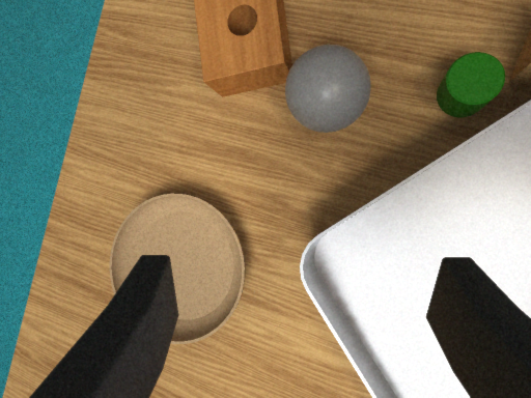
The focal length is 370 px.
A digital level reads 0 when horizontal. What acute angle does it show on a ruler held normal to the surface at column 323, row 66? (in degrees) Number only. 80
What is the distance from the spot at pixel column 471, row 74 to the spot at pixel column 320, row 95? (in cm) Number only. 8.5
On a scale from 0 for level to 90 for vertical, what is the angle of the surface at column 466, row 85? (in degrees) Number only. 0
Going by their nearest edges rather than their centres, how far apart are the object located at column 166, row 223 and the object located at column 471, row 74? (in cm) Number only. 15.8
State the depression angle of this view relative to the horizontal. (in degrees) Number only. 75
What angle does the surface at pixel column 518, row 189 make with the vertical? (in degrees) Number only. 90
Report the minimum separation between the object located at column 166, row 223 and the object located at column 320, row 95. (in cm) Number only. 8.2
